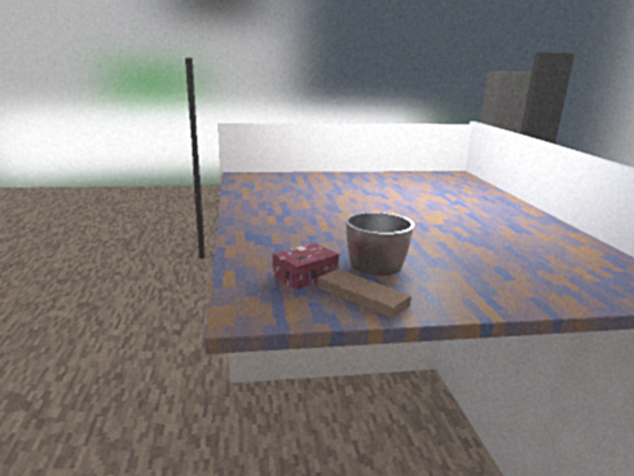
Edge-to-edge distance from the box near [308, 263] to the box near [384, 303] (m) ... 0.008
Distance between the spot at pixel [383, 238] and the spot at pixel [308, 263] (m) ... 0.154
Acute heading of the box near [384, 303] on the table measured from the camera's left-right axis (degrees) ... 41
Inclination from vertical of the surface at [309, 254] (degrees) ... 89
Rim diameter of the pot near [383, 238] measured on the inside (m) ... 0.130
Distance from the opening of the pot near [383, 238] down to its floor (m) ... 0.093
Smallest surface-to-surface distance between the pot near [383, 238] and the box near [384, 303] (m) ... 0.051
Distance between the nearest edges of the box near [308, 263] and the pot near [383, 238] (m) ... 0.038
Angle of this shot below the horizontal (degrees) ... 20
